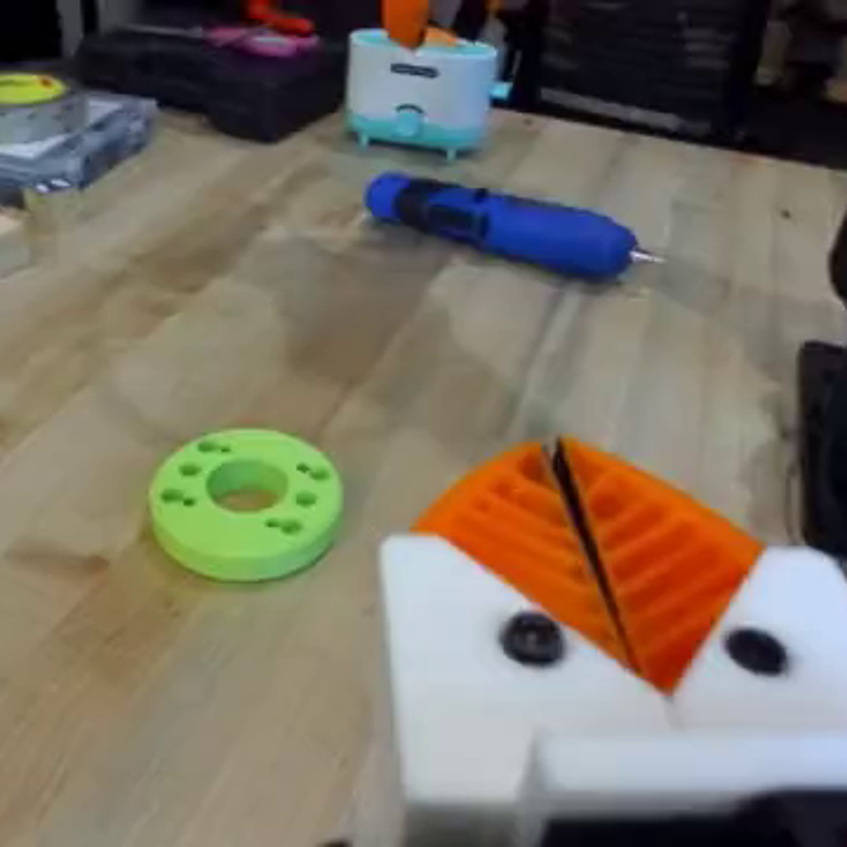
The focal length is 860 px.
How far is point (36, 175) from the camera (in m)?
0.640
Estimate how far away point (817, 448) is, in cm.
45.9
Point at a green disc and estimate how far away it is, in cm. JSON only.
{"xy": [245, 490], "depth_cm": 41.3}
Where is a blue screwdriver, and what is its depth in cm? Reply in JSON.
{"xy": [554, 236], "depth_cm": 60.5}
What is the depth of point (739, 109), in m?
1.503
